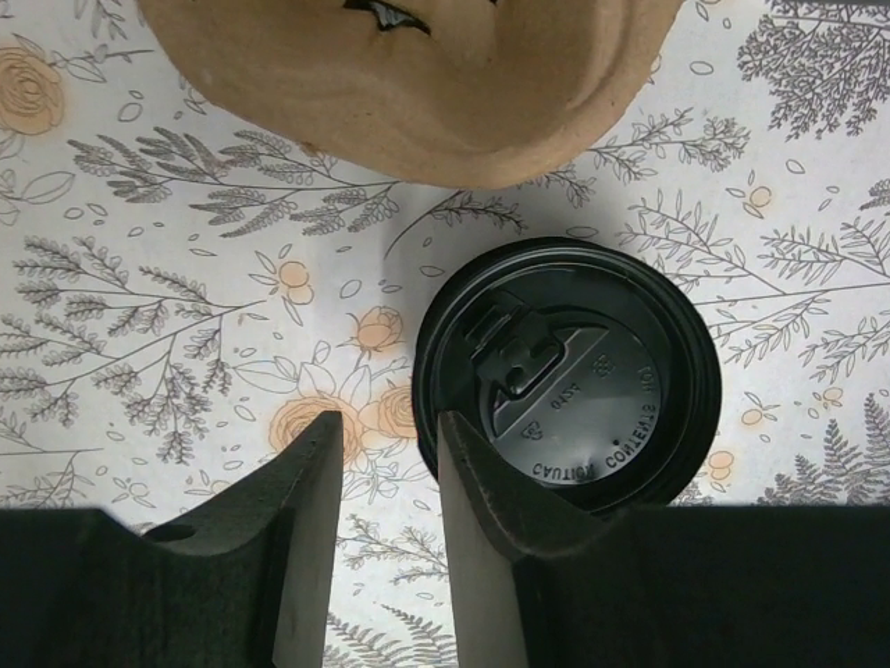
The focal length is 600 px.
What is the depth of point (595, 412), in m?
0.190
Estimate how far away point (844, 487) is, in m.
0.275
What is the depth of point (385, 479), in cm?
26.5
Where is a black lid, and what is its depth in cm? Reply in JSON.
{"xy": [565, 348], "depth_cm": 18.5}
